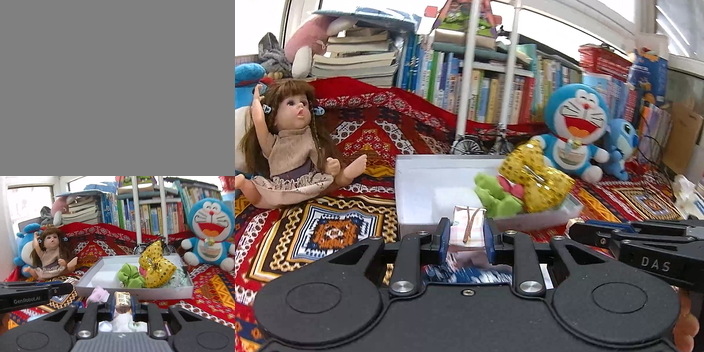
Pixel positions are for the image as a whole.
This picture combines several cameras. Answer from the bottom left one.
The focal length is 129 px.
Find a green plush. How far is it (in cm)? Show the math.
Pixel: (129, 275)
Edges: (121, 283), (139, 272)
Size in the image = sqrt((139 - 121)^2 + (283 - 272)^2) = 21 px
Actual size: about 5.5 cm
Depth = focal length * actual size / size in the image = 129 * 5.5 / 21 = 33.8 cm
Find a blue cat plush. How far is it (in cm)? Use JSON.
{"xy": [210, 228], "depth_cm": 32.2}
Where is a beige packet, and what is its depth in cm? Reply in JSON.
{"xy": [122, 300], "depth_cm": 12.1}
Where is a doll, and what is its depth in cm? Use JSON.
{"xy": [52, 254], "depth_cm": 44.5}
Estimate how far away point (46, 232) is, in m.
0.440
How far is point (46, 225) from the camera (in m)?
0.576
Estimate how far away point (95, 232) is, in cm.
51.5
